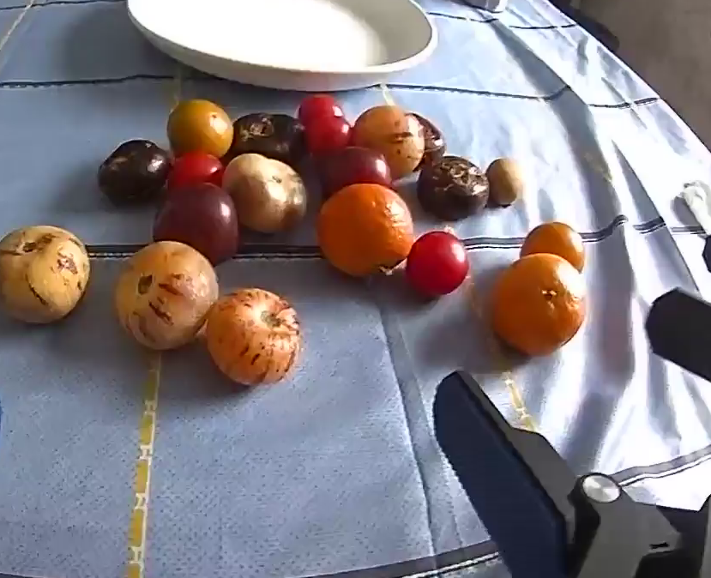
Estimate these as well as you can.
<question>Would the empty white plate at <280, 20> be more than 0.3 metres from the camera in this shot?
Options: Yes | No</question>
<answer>Yes</answer>
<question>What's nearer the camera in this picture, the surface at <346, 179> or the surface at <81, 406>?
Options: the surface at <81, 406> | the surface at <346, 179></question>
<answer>the surface at <81, 406></answer>
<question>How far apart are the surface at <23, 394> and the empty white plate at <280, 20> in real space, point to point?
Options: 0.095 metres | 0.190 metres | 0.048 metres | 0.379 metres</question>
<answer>0.379 metres</answer>
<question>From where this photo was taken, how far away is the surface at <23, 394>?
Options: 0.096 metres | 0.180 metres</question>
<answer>0.180 metres</answer>
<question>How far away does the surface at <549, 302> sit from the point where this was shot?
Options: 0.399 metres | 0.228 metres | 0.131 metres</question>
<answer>0.228 metres</answer>
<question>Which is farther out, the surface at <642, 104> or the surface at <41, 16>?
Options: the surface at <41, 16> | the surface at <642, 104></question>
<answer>the surface at <642, 104></answer>
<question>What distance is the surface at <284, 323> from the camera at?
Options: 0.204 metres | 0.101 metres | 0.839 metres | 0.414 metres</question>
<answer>0.204 metres</answer>
